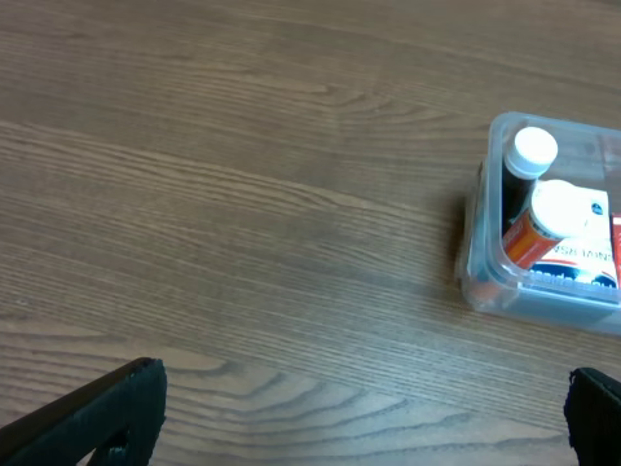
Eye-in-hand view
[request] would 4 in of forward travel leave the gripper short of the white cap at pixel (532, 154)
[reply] Yes
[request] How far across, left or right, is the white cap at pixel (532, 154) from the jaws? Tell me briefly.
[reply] Maybe 4 in to the right.
